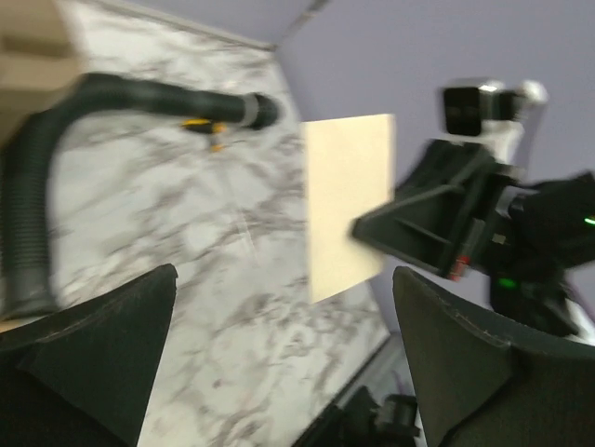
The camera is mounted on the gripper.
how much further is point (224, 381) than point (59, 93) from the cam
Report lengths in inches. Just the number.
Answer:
9.0
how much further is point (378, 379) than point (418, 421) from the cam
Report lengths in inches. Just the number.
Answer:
8.9
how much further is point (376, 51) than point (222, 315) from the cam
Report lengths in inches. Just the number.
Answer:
9.6
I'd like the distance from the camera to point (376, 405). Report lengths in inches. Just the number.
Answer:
27.1
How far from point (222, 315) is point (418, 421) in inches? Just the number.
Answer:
12.7
